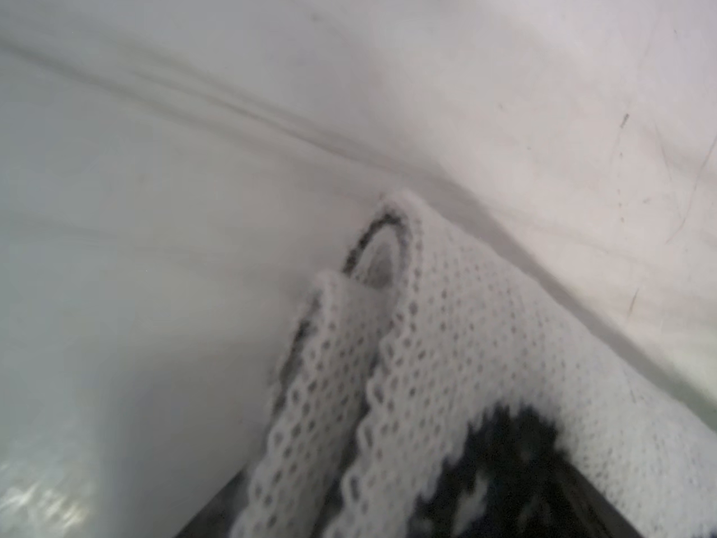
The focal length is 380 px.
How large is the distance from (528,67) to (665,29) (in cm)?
7.2

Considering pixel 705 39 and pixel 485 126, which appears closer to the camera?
pixel 485 126

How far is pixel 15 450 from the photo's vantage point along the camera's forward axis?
85 millimetres

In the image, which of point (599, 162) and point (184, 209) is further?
point (599, 162)

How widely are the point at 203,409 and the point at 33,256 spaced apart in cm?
4.4

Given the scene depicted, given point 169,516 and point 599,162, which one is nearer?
point 169,516

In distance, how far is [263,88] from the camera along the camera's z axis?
0.093 m

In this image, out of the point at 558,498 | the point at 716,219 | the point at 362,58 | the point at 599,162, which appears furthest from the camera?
the point at 716,219

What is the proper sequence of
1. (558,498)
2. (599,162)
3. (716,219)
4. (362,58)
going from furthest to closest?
1. (716,219)
2. (599,162)
3. (362,58)
4. (558,498)

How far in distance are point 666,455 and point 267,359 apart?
10.4 centimetres

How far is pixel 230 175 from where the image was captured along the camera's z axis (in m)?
0.092

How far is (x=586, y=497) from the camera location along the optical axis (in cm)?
7.0

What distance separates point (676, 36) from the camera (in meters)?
0.129

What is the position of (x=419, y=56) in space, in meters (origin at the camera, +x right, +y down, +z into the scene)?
(0.017, -0.054, 0.101)

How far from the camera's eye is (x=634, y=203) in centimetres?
12.5

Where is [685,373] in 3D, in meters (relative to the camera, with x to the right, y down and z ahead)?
(0.137, 0.041, 0.138)

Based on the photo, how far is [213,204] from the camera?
9.2cm

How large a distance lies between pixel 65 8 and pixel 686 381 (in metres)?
0.221

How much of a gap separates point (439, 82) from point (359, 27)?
2.4 cm

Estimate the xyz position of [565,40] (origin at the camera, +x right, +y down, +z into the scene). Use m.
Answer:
(0.067, -0.069, 0.112)

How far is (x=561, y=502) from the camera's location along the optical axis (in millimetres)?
72

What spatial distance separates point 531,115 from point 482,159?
0.022 meters

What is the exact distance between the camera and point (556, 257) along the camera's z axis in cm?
11.5
